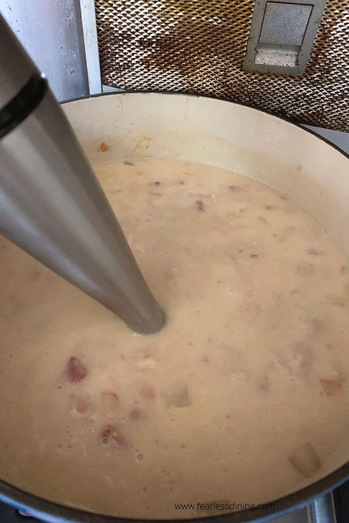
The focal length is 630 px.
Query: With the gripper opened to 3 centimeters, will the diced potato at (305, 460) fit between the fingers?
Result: Yes.
